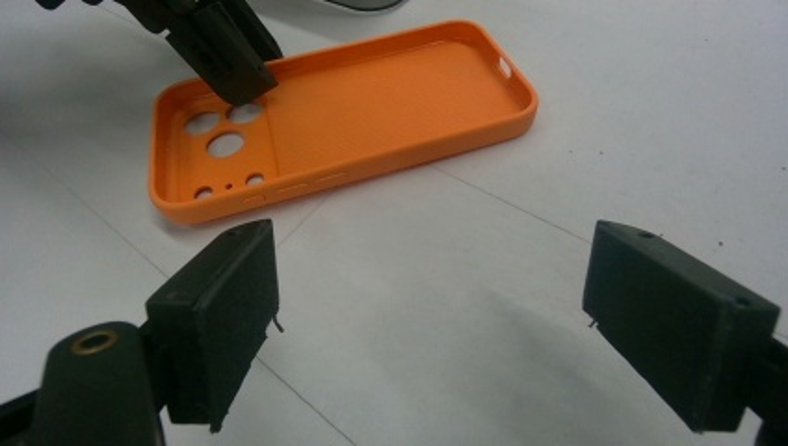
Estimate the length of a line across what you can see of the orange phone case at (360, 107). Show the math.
Physical span ≈ 15.6 cm
Edge pixels: (151, 162), (516, 67)
Span in the image = sqrt((516 - 151)^2 + (162 - 67)^2) = 377 px
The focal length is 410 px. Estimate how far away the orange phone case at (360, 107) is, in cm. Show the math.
Distance = focal length * physical span / span in the image = 410 * 15.6 / 377 = 17.0 cm
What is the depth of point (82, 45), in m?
0.233
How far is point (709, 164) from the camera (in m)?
0.150
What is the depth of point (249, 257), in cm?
8.1
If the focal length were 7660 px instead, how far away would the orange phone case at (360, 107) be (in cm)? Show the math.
Distance = focal length * physical span / span in the image = 7660 * 15.6 / 377 = 317.0 cm
